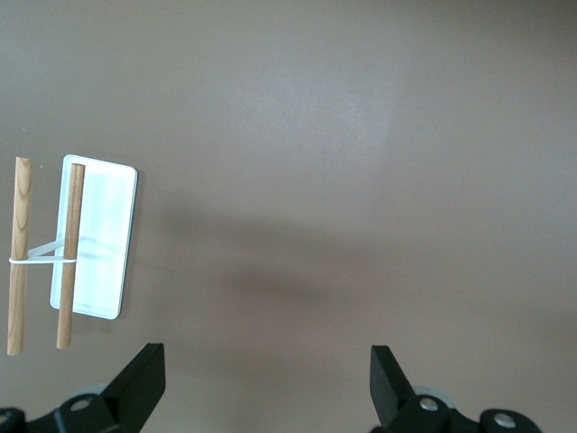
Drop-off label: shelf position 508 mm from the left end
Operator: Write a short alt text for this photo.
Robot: Wooden rods and white panel near a robot gripper
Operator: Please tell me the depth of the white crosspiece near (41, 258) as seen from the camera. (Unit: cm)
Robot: about 40.9cm
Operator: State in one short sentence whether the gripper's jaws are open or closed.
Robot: The gripper's jaws are open.
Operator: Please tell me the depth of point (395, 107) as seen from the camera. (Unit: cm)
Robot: about 48.4cm
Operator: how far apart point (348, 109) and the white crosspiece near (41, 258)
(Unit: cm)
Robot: about 43.2cm
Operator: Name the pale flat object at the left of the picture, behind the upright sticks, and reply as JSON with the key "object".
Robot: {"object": "white rectangular panel with rounded corners"}
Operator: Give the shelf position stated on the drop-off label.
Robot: 508 mm
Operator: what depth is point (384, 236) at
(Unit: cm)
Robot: about 51.5cm
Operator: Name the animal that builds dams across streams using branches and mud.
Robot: The beaver
